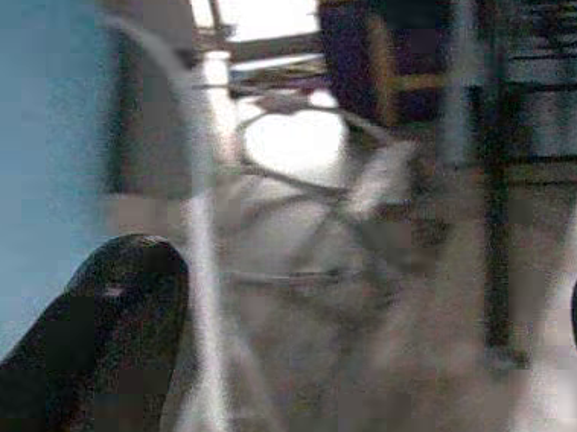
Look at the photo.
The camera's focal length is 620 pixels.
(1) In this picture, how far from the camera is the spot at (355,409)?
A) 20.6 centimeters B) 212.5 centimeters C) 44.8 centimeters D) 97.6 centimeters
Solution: D) 97.6 centimeters
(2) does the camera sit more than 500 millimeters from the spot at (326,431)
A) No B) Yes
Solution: B) Yes
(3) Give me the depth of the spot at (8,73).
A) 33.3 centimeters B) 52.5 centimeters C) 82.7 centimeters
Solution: B) 52.5 centimeters
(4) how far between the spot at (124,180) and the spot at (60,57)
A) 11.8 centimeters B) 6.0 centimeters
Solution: A) 11.8 centimeters
